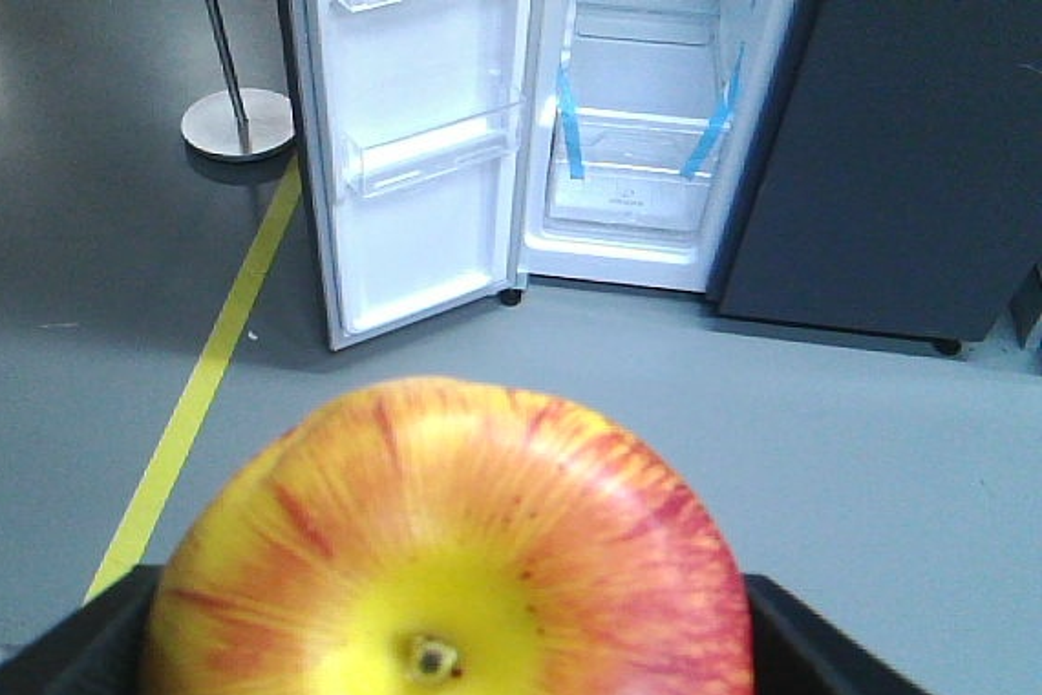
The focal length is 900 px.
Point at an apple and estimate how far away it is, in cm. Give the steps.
Pixel: (446, 639)
Opposite edges: (148, 627), (748, 627)
Apparent span = 748 - 148 = 600 px
Real span: about 6.7 cm
Distance from the camera = focal length * real span / apparent span = 900 * 6.7 / 600 = 10.1 cm
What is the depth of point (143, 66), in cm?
232.2
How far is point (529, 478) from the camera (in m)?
0.103
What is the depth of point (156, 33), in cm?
243.3
